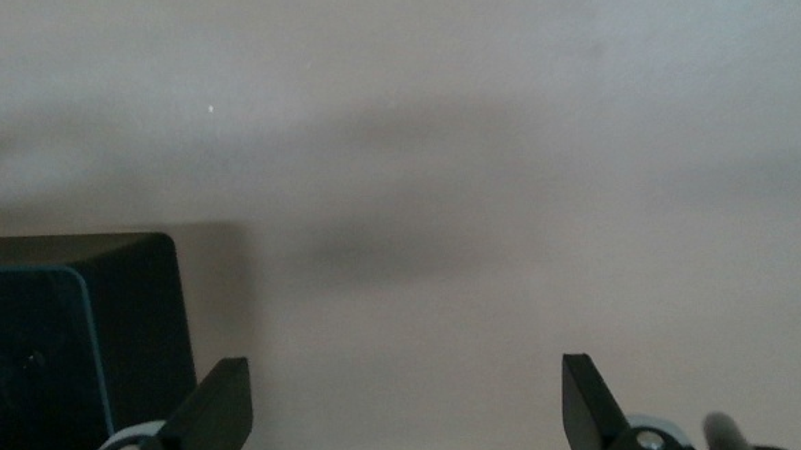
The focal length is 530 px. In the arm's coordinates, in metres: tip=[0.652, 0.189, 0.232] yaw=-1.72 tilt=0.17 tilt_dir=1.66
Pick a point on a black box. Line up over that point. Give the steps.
Black box: at (77, 391)
Going straight down, the gripper lands at: (475, 203)
Gap right in the image ≈ -0.339 m
Gap up in the image ≈ -0.167 m
Image right, in the arm's axes = (cos(yaw), sin(yaw)) = (cos(-1.72), sin(-1.72)) = (-0.149, -0.989)
Image up, in the arm's axes = (-sin(yaw), cos(yaw)) = (0.989, -0.149)
Move = gap right · image right + gap up · image up = -0.339 · (-0.149, -0.989) + (-0.167) · (0.989, -0.149) = (-0.115, 0.360) m
Target = tip + move = (0.652, 0.189) + (-0.115, 0.360) = (0.537, 0.549) m
Distance to move = √((-0.115)² + 0.360²) = 0.378 m
Lined up before the move (within 0.02 m)? 0.378 ≥ 0.02, so no
